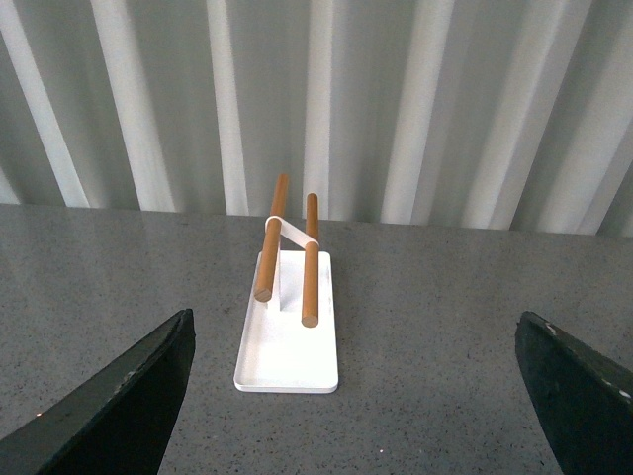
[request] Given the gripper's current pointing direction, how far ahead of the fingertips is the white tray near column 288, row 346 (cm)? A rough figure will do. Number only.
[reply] 25
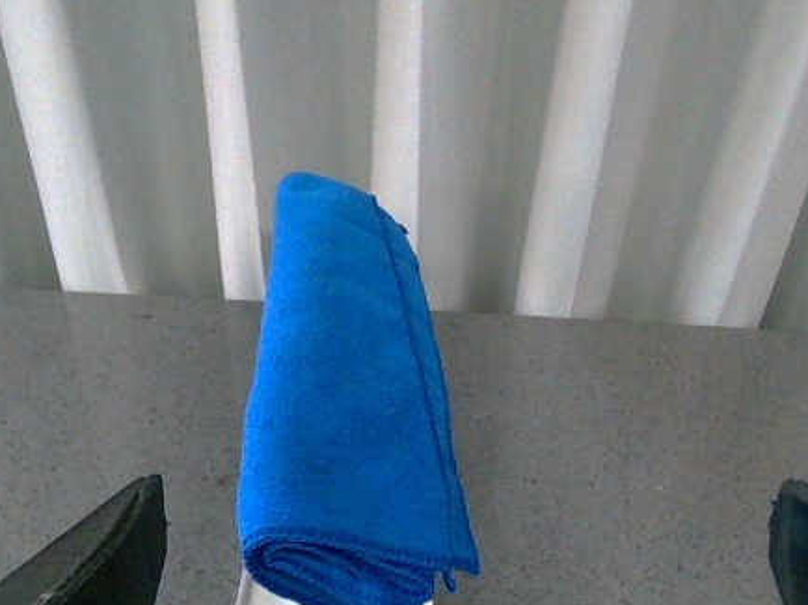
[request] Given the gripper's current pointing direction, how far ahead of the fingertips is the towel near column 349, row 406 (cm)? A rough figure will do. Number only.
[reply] 20
